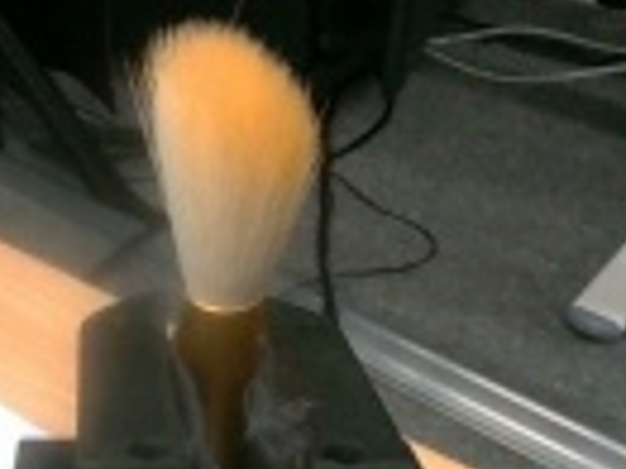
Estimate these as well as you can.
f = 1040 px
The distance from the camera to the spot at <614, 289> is 143 centimetres.
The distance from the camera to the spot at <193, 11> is 151 centimetres.
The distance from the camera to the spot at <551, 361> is 137 centimetres.
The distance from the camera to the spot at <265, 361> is 9 centimetres.
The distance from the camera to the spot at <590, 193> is 165 centimetres.
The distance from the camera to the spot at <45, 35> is 153 centimetres.
